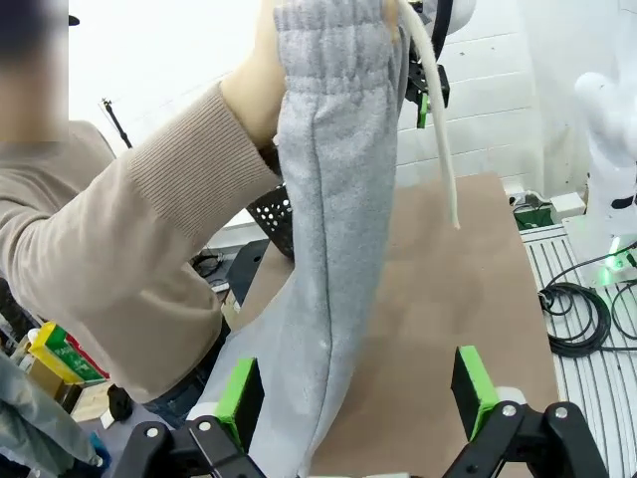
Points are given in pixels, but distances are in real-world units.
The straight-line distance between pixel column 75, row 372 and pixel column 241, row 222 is 172.6 cm.
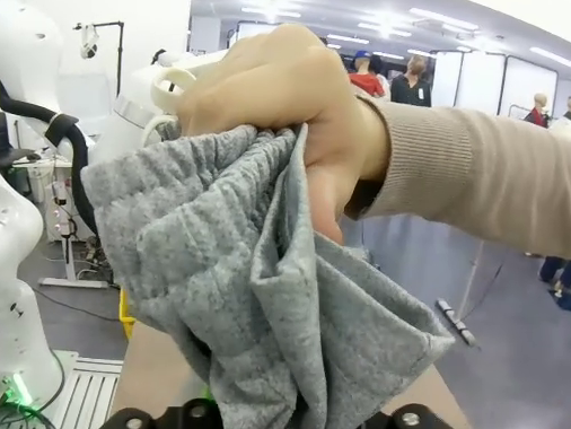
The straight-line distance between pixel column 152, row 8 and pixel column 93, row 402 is 360.2 cm.
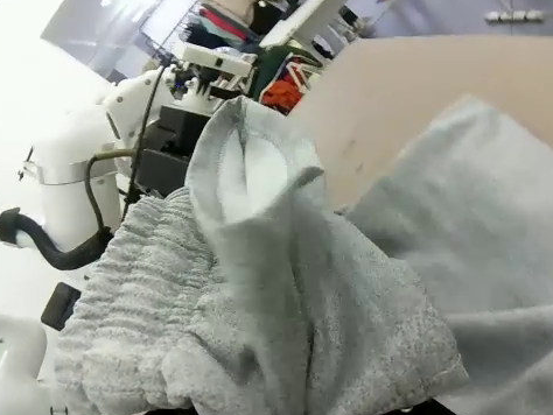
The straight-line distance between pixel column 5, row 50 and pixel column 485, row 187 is 411.7 cm.
